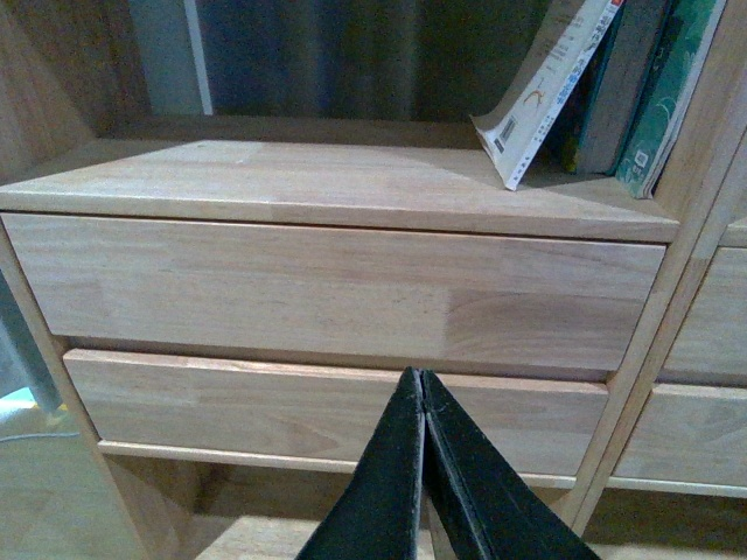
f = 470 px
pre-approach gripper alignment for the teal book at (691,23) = 22.6 cm right and 6.7 cm up
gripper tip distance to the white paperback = 39.0 cm
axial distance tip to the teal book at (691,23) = 31.2 cm
